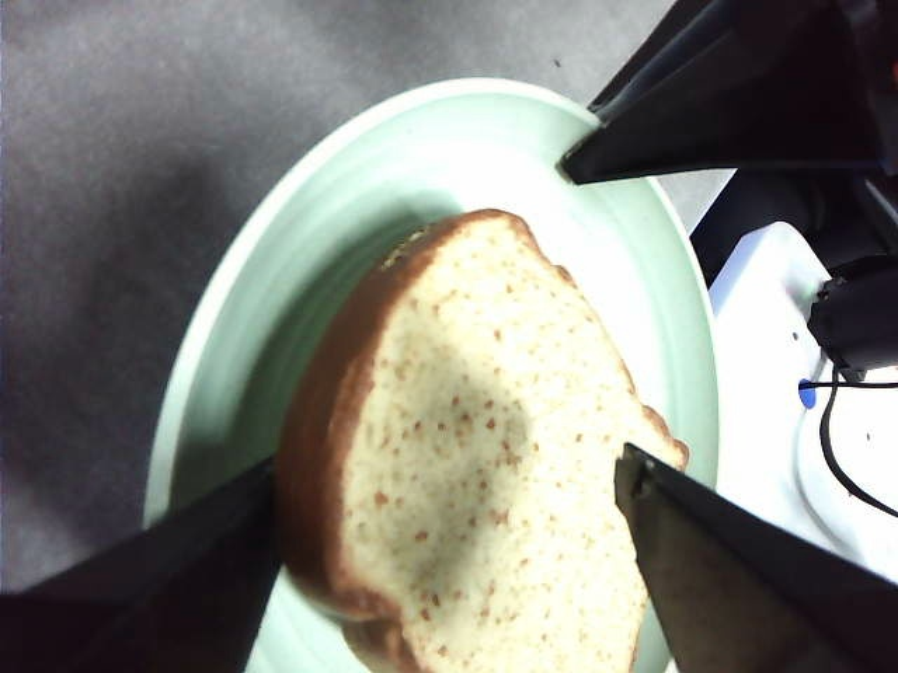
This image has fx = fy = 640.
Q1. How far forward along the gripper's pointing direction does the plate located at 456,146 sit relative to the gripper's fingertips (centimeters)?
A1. 5.6 centimeters.

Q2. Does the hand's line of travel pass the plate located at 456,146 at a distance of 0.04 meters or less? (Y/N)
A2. N.

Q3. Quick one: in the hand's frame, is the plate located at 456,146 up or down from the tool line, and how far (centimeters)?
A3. 6.0 centimeters up.

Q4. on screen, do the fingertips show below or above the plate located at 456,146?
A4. Below.

